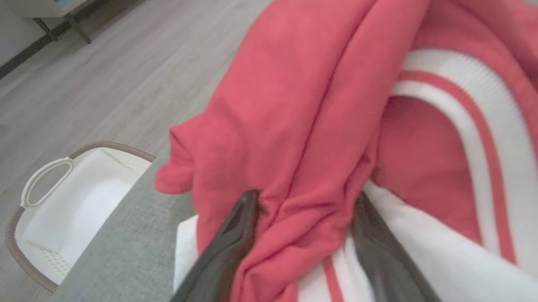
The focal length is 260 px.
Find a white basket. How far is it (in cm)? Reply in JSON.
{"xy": [79, 197], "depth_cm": 50.2}
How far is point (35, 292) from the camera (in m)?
0.50
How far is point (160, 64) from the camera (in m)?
0.94
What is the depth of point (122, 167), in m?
0.53
